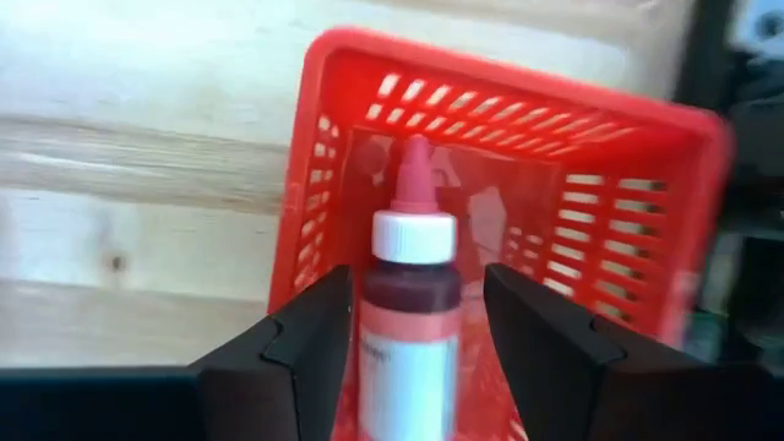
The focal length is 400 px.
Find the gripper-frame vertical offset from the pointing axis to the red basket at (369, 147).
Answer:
up: 28 millimetres
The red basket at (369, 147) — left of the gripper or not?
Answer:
yes
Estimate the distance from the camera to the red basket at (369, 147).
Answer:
around 146 millimetres
